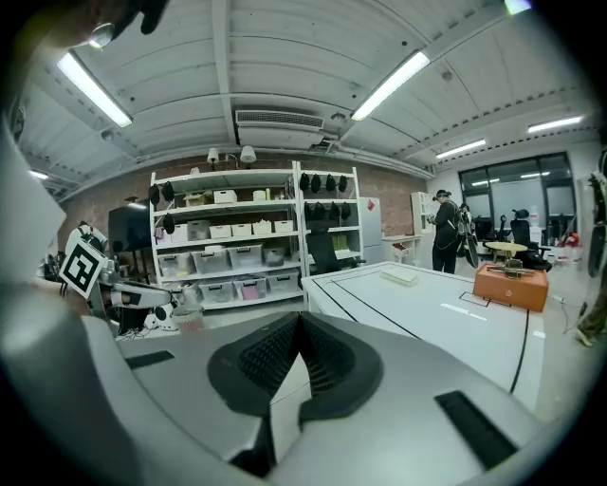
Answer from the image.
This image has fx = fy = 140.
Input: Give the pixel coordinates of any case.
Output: (x=397, y=276)
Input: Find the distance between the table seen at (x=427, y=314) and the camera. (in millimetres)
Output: 277
